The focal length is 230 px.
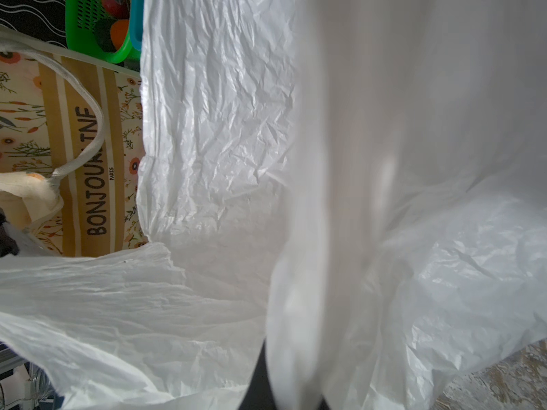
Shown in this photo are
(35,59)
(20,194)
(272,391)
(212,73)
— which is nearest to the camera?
(272,391)

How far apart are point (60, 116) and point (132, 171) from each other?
0.410ft

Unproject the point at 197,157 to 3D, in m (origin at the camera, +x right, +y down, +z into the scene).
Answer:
(-0.064, -0.038, 0.198)

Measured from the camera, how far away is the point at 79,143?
1.275ft

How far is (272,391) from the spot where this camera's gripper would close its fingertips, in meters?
0.04

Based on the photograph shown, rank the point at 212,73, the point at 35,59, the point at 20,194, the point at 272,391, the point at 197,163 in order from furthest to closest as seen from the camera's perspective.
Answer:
the point at 35,59, the point at 20,194, the point at 197,163, the point at 212,73, the point at 272,391

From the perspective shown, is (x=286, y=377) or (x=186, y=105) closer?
(x=286, y=377)

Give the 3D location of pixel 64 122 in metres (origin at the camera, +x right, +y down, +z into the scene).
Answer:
(-0.330, -0.122, 0.374)

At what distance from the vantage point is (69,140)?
1.247ft

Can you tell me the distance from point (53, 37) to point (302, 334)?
74.3cm

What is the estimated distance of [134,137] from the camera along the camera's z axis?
0.45m

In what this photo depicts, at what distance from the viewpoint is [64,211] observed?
38.4 centimetres

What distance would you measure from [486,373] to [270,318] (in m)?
0.29

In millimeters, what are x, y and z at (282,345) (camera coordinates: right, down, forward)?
(3, 43, 77)

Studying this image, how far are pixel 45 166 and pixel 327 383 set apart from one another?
1.535 feet

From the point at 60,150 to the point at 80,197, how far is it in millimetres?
74

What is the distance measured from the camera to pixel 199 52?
158mm

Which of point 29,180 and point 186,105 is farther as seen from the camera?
point 29,180

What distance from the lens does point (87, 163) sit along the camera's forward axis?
1.298 feet

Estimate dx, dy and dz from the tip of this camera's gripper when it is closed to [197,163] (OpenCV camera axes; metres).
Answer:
(-0.068, -0.081, 0.104)

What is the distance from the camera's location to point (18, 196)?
0.32 m

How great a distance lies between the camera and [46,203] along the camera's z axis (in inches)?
13.25

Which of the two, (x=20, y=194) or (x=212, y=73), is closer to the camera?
(x=212, y=73)

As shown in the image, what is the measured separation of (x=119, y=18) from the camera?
48.8cm

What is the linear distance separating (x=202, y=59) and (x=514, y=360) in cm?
37.5

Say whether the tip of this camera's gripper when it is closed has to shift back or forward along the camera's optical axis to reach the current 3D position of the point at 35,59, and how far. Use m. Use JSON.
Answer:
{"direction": "forward", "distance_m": 0.244}
